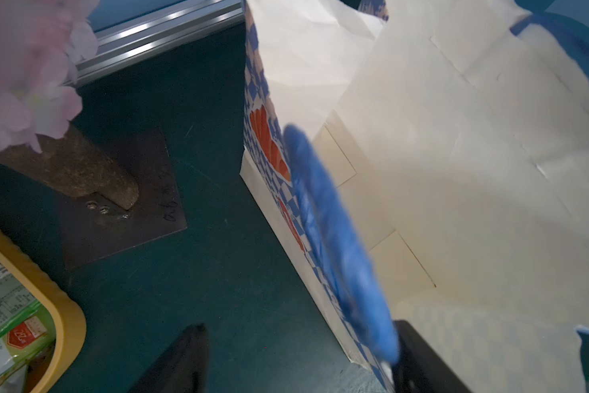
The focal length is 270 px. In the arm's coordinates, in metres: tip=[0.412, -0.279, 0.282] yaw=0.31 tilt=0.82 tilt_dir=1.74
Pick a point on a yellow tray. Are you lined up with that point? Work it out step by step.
Yellow tray: pixel (64, 309)
Going straight down, the gripper lands at: (268, 284)
Offset right in the picture ≈ -0.202 m
Offset up in the picture ≈ -0.018 m
Picture right, in the arm's axes = (cos(yaw), sin(yaw)) = (cos(0.31), sin(0.31)) = (0.952, 0.305)
Picture up, in the arm's axes = (-sin(yaw), cos(yaw)) = (-0.305, 0.952)
Move = offset right × picture right + offset up × picture up = -0.202 × (0.952, 0.305) + (-0.018) × (-0.305, 0.952) = (-0.187, -0.079) m
Target = tip + move = (0.412, -0.279) + (-0.187, -0.079) = (0.225, -0.358) m
Length of the move = √((-0.187)² + (-0.079)²) = 0.203 m
Lined up (within 0.02 m)? 0.203 ≥ 0.02, so no
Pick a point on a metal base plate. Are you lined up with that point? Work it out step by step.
Metal base plate: pixel (101, 229)
Going straight down, the gripper lands at: (268, 284)
Offset right in the picture ≈ -0.205 m
Offset up in the picture ≈ 0.061 m
Picture right, in the arm's axes = (cos(yaw), sin(yaw)) = (cos(0.31), sin(0.31)) = (0.952, 0.305)
Picture up, in the arm's axes = (-sin(yaw), cos(yaw)) = (-0.305, 0.952)
Move = offset right × picture right + offset up × picture up = -0.205 × (0.952, 0.305) + 0.061 × (-0.305, 0.952) = (-0.214, -0.004) m
Target = tip + move = (0.412, -0.279) + (-0.214, -0.004) = (0.198, -0.283) m
Length of the move = √((-0.214)² + (-0.004)²) = 0.214 m
Lined up (within 0.02 m)? 0.214 ≥ 0.02, so no
